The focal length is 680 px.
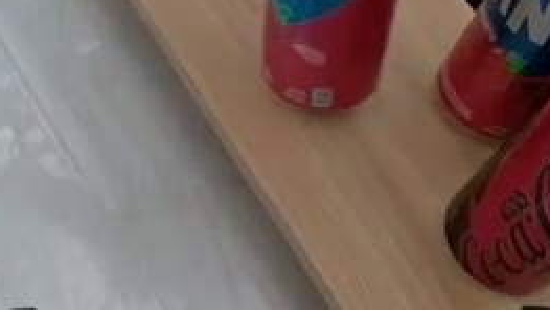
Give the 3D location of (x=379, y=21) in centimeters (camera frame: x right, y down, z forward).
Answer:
(4.9, -6.2, 33.5)

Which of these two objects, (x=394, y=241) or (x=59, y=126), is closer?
(x=394, y=241)

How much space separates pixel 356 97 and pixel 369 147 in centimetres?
3.3

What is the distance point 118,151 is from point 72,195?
41 millimetres

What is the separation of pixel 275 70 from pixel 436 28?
138mm

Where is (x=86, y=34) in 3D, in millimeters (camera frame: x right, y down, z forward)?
(-126, -79, 448)

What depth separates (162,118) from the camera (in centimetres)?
42.5

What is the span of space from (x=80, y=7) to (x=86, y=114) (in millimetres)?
88

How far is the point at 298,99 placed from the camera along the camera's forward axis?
1.220ft

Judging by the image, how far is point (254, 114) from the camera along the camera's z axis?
38.7 centimetres

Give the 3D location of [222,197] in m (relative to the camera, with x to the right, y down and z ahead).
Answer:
(-0.032, 0.026, 0.405)

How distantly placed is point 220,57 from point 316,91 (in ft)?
0.235

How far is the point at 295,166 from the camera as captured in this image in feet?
1.225

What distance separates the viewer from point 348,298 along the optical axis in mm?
338

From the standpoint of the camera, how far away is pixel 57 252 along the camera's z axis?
1.189 ft

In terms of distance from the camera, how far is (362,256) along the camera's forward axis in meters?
0.353

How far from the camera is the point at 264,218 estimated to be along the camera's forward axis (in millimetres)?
403

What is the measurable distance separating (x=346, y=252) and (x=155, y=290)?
10.6cm

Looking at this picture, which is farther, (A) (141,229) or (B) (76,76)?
(B) (76,76)

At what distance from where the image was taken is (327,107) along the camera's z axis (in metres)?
0.375
